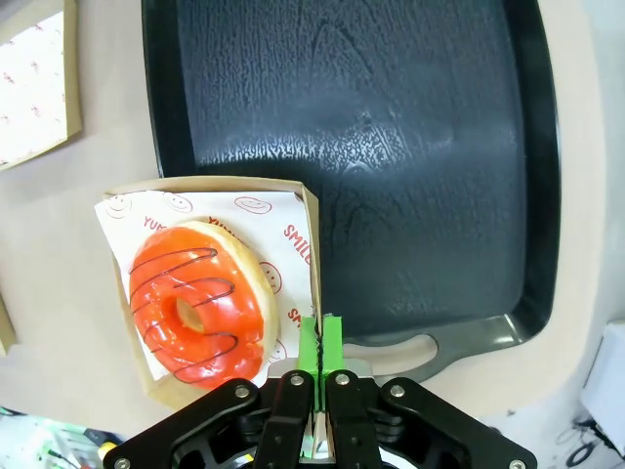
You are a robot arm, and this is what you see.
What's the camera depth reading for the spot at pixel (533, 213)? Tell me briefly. 242 mm from the camera.
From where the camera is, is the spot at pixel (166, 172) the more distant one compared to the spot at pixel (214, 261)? yes
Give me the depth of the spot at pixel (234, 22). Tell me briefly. Approximately 216 mm.
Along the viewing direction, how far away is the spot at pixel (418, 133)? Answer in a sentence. That's 233 mm.
